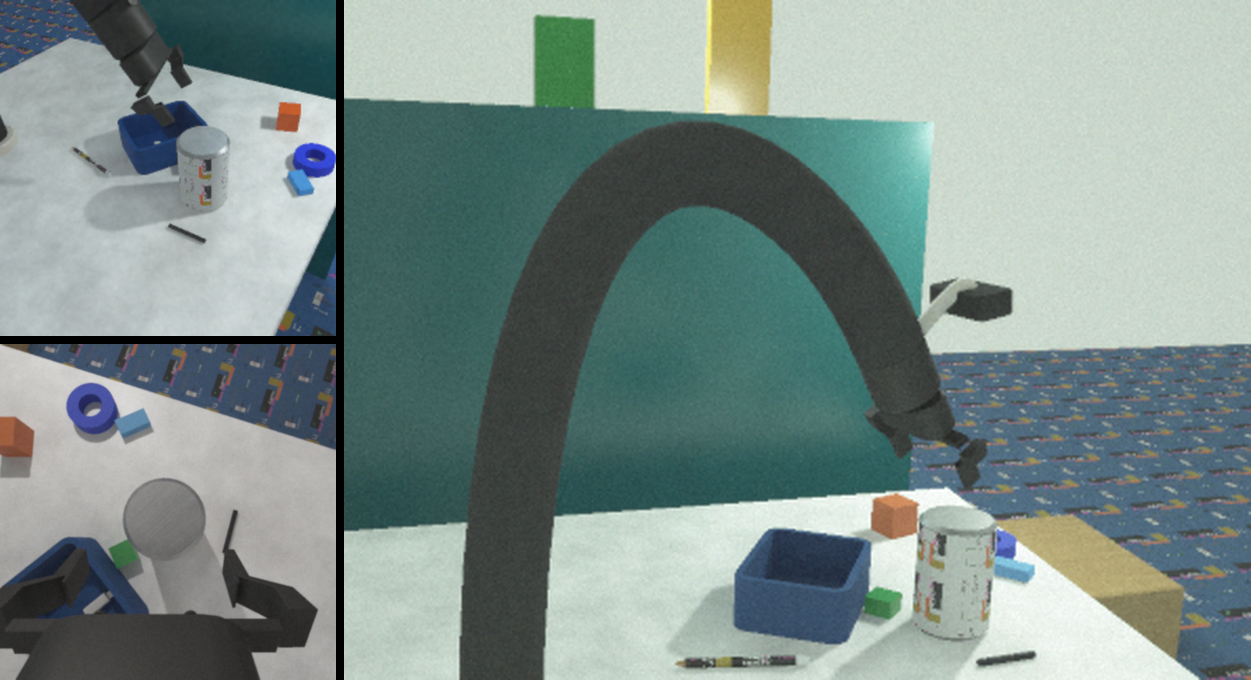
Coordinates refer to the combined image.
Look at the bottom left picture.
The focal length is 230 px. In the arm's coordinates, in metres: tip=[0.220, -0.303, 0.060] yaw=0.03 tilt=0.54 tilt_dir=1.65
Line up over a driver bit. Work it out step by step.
Driver bit: at (230, 530)
Where the gripper would land: (162, 554)
Offset right in the picture ≈ 0.081 m
Offset up in the picture ≈ 0.025 m
Picture right, in the arm's axes = (cos(yaw), sin(yaw)) = (cos(0.03), sin(0.03)) = (1.000, 0.030)
Picture up, in the arm's axes = (-sin(yaw), cos(yaw)) = (-0.030, 1.000)
Move = offset right · picture right + offset up · picture up = 0.081 · (1.000, 0.030) + 0.025 · (-0.030, 1.000) = (0.080, 0.027) m
Goal = tip + move = (0.220, -0.303) + (0.080, 0.027) = (0.300, -0.276) m
Distance to move = √(0.080² + 0.027²) = 0.084 m
Lined up to begin with (within 0.02 m)? 0.084 ≥ 0.02, so no
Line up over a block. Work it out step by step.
Block: at (123, 553)
Where the gripper would land: (162, 554)
Offset right in the picture ≈ -0.056 m
Offset up in the picture ≈ -0.005 m
Picture right, in the arm's axes = (cos(yaw), sin(yaw)) = (cos(0.03), sin(0.03)) = (1.000, 0.030)
Picture up, in the arm's axes = (-sin(yaw), cos(yaw)) = (-0.030, 1.000)
Move = offset right · picture right + offset up · picture up = -0.056 · (1.000, 0.030) + (-0.005) · (-0.030, 1.000) = (-0.056, -0.007) m
Goal = tip + move = (0.220, -0.303) + (-0.056, -0.007) = (0.164, -0.310) m
Distance to move = √((-0.056)² + (-0.007)²) = 0.056 m
Lined up to begin with (within 0.02 m)? 0.056 ≥ 0.02, so no
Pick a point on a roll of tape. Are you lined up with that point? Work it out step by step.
Roll of tape: at (89, 397)
Where the gripper would land: (162, 554)
Offset right in the picture ≈ -0.113 m
Offset up in the picture ≈ 0.207 m
Picture right, in the arm's axes = (cos(yaw), sin(yaw)) = (cos(0.03), sin(0.03)) = (1.000, 0.030)
Picture up, in the arm's axes = (-sin(yaw), cos(yaw)) = (-0.030, 1.000)
Move = offset right · picture right + offset up · picture up = -0.113 · (1.000, 0.030) + 0.207 · (-0.030, 1.000) = (-0.119, 0.204) m
Goal = tip + move = (0.220, -0.303) + (-0.119, 0.204) = (0.101, -0.099) m
Distance to move = √((-0.119)² + 0.204²) = 0.236 m
Lined up (within 0.02 m)? 0.236 ≥ 0.02, so no
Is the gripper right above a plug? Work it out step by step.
Plug: at (98, 603)
Where the gripper would land: (162, 554)
Offset right in the picture ≈ -0.086 m
Offset up in the picture ≈ -0.065 m
Picture right, in the arm's axes = (cos(yaw), sin(yaw)) = (cos(0.03), sin(0.03)) = (1.000, 0.030)
Picture up, in the arm's axes = (-sin(yaw), cos(yaw)) = (-0.030, 1.000)
Move = offset right · picture right + offset up · picture up = -0.086 · (1.000, 0.030) + (-0.065) · (-0.030, 1.000) = (-0.084, -0.068) m
Goal = tip + move = (0.220, -0.303) + (-0.084, -0.068) = (0.136, -0.371) m
Distance to move = √((-0.084)² + (-0.068)²) = 0.108 m
Lined up (within 0.02 m)? 0.108 ≥ 0.02, so no
